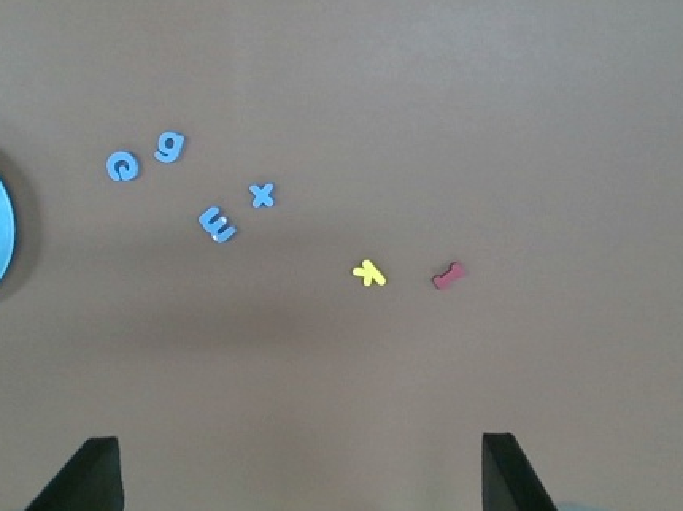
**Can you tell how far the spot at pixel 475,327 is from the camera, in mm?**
About 682 millimeters

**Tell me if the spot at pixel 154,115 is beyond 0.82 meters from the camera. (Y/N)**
N

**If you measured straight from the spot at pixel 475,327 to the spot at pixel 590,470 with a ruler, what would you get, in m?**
About 0.221 meters

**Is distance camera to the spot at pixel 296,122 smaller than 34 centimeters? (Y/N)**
N

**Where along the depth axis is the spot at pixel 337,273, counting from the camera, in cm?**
About 67.2 centimeters

